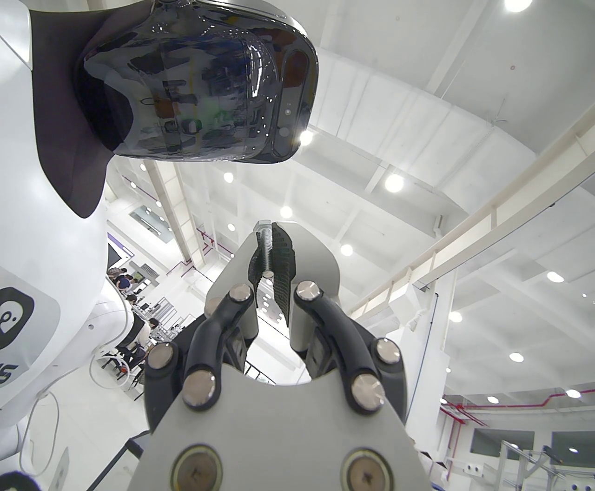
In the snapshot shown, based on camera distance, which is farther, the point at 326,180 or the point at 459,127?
the point at 326,180

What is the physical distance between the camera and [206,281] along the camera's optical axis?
7349 mm

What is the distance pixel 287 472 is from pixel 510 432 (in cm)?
786.5

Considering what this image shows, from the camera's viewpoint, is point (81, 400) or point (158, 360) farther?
point (81, 400)

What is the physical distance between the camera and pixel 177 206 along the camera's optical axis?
593.3 centimetres

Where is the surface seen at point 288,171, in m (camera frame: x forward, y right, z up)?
(4.029, 0.035, 1.183)

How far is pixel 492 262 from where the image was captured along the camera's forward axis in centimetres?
287.4

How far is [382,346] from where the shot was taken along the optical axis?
7.0 centimetres

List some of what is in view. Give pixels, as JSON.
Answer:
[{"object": "threaded metal bolt", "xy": [267, 251]}]

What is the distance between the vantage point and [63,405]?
199.1 centimetres

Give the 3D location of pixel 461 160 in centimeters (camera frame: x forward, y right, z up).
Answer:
(230.9, 191.3, 83.1)

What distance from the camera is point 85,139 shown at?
177 millimetres

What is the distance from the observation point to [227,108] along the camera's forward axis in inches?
8.63

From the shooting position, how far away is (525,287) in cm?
276.3

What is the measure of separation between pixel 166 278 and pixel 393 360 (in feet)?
24.77

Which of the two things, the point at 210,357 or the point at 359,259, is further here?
the point at 359,259

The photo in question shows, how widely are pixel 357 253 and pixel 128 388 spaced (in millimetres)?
4429

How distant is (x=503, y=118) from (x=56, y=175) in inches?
127.14
